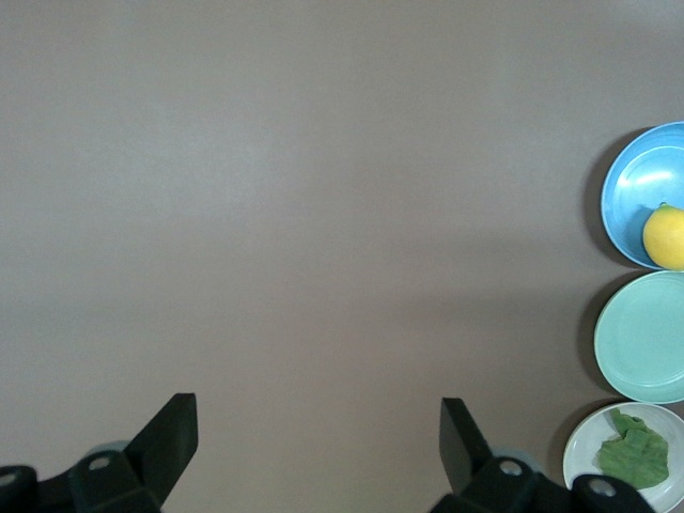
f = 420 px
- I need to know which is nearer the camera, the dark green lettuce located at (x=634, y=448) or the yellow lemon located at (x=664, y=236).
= yellow lemon
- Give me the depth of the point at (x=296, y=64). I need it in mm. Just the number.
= 556
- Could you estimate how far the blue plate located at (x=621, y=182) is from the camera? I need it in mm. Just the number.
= 567
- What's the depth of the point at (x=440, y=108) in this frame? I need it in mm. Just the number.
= 563
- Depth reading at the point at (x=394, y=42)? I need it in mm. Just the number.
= 551
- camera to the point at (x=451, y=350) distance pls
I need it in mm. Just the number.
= 614
